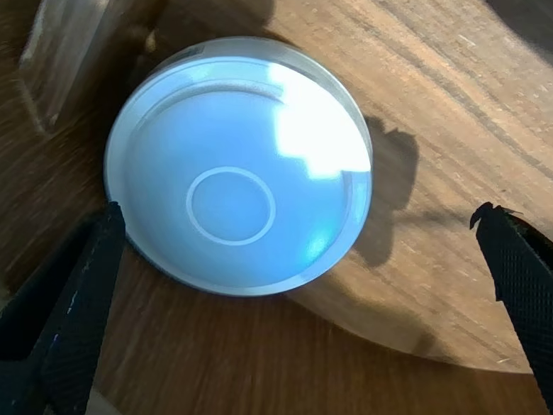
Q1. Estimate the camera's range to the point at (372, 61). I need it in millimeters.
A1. Roughly 165 millimeters from the viewpoint.

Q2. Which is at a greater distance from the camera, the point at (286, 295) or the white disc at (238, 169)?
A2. Probably the point at (286, 295).

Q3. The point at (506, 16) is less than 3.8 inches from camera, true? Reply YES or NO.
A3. NO.

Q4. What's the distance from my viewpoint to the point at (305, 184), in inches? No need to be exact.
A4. Roughly 5 inches.

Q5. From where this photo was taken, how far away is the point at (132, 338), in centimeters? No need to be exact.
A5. I'd estimate 13 centimeters.

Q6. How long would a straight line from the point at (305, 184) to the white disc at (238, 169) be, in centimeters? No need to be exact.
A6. Looks like 2 centimeters.

